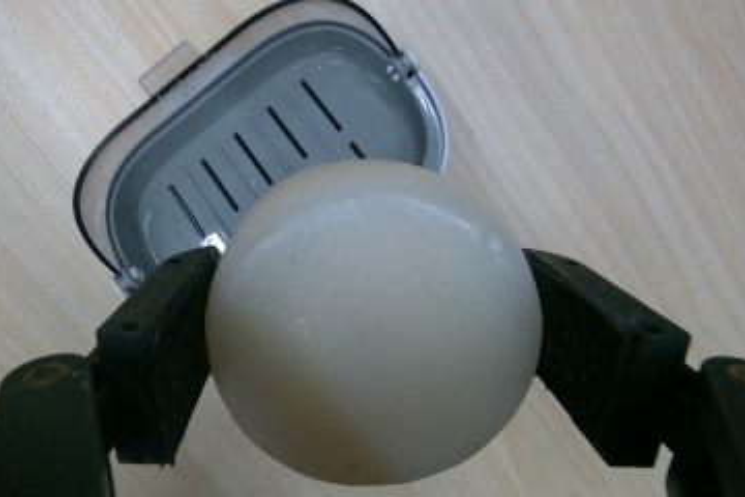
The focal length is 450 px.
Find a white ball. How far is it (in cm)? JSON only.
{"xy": [375, 315], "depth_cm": 7.7}
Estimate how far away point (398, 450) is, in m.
0.08
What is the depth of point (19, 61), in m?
0.19
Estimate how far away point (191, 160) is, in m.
0.18
